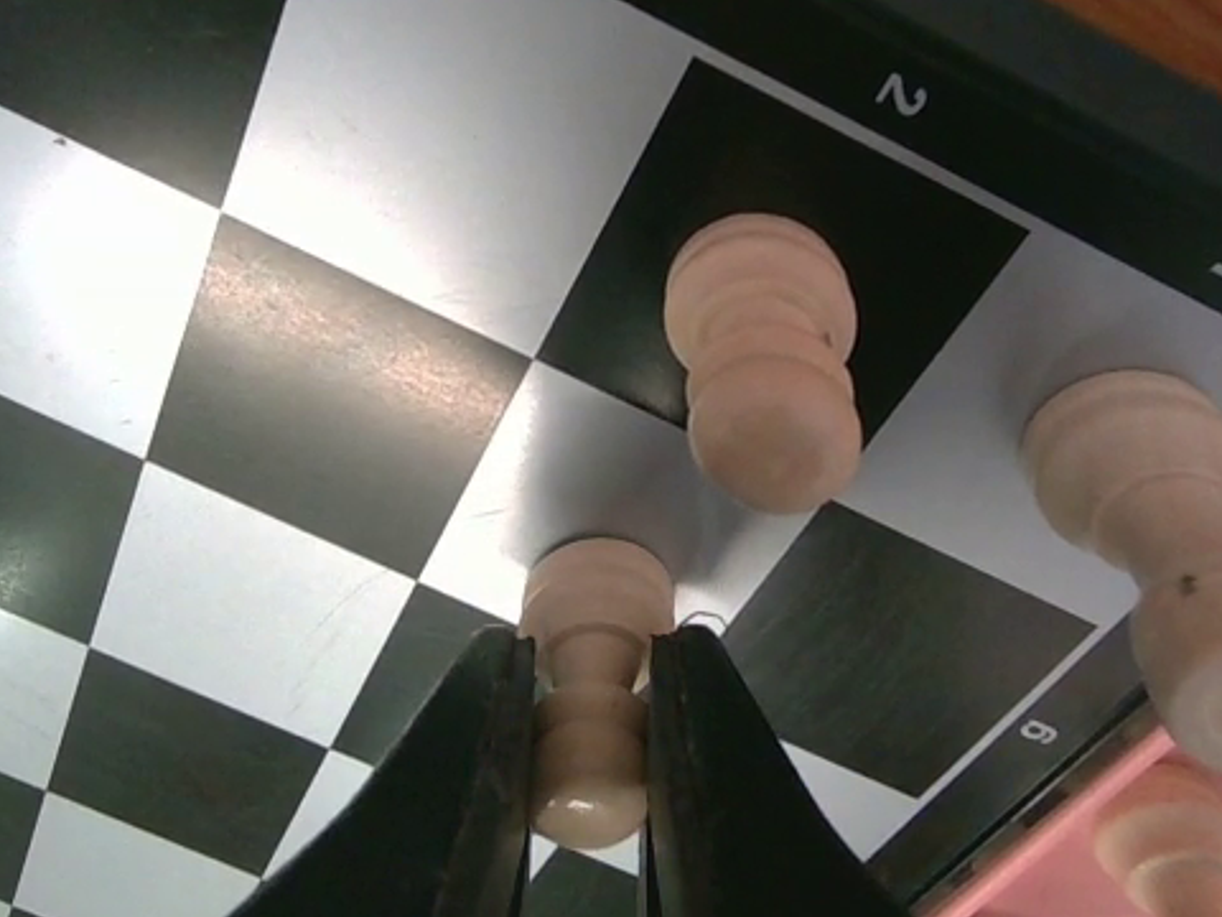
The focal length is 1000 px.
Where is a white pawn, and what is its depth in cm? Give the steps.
Location: (757, 291)
Opposite edges: (687, 367), (843, 360)
Size in the image = √((843 - 687)² + (367 - 360)²) = 156 px
Real size ≈ 1.1 cm
Depth = focal length · real size / size in the image = 1000 · 1.1 / 156 = 7.1 cm
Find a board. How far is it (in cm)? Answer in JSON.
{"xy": [260, 131], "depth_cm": 8.7}
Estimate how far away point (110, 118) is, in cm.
8.8
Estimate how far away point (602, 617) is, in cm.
9.5
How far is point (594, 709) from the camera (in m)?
0.086
